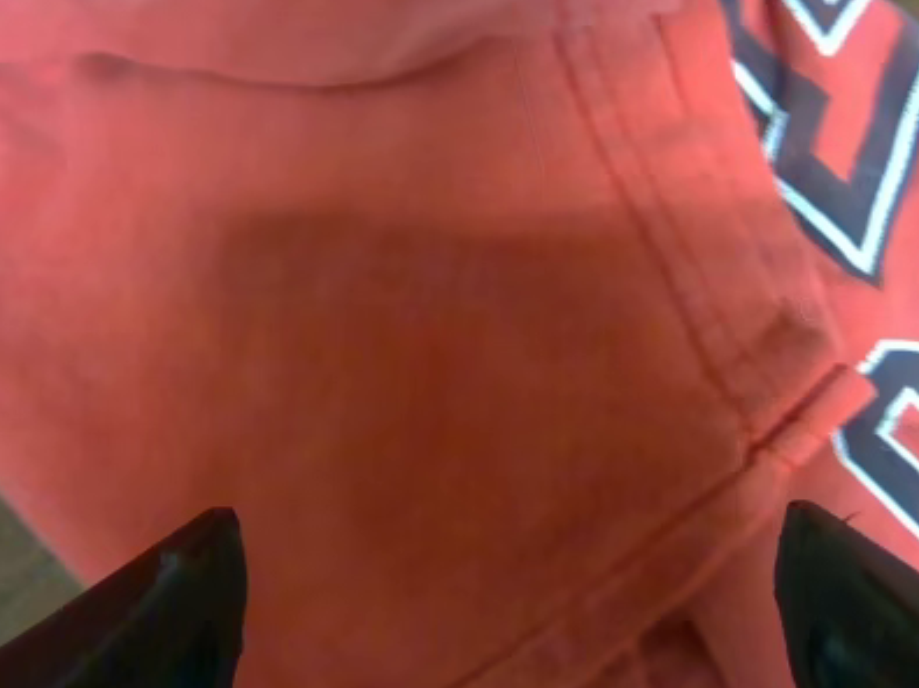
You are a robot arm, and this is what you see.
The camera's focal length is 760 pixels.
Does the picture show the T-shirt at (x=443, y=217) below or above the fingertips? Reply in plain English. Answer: The T-shirt at (x=443, y=217) appears above the fingertips in the picture.
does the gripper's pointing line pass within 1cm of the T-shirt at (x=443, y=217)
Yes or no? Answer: No
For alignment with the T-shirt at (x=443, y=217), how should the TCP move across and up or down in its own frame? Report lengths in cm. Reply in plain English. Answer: The gripper should go 1.1cm left and 2.9cm up.
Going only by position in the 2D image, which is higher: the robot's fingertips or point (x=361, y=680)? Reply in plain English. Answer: In the 2D image, the robot's fingertips appear higher than point (x=361, y=680).
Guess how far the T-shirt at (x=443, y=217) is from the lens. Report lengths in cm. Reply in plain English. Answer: The camera is 13.0cm from the T-shirt at (x=443, y=217).
